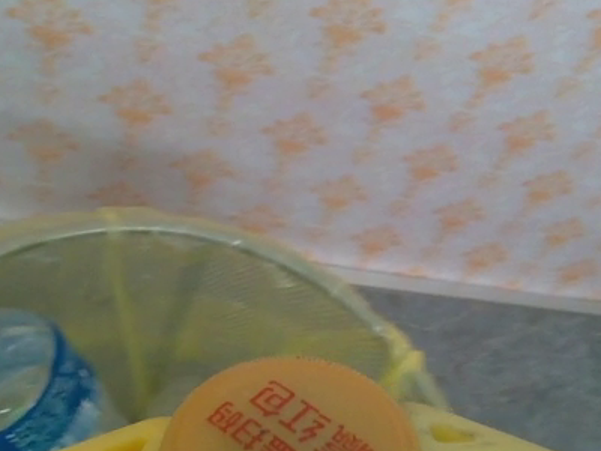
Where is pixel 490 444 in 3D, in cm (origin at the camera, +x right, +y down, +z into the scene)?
(2.5, 2.8, 7.7)

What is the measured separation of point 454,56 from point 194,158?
0.812ft

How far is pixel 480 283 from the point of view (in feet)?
2.51

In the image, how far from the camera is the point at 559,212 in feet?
2.20

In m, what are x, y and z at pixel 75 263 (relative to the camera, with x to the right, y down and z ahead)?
(-0.102, 0.017, 0.265)

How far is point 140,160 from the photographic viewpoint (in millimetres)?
547

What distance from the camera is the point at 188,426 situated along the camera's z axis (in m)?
0.07

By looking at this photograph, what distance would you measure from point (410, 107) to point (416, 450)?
0.48 metres

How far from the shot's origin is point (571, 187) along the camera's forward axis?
0.64m

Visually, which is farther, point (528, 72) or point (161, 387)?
point (528, 72)

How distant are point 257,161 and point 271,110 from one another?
63 millimetres

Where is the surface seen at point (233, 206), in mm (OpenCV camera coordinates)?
(-69, -19, 608)

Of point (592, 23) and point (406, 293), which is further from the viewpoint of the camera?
point (406, 293)

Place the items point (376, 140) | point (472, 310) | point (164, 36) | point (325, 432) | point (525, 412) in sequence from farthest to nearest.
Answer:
1. point (472, 310)
2. point (525, 412)
3. point (376, 140)
4. point (164, 36)
5. point (325, 432)

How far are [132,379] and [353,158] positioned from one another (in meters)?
0.31

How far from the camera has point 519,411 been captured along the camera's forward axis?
2.100 feet

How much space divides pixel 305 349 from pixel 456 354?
15.62 inches

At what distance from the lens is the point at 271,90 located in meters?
0.50

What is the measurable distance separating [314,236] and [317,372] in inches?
22.76

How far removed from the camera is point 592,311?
2.609 ft

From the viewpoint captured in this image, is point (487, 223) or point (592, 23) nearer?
point (592, 23)

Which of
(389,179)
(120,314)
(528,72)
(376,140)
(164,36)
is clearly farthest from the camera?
(389,179)

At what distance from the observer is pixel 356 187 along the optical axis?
604 mm
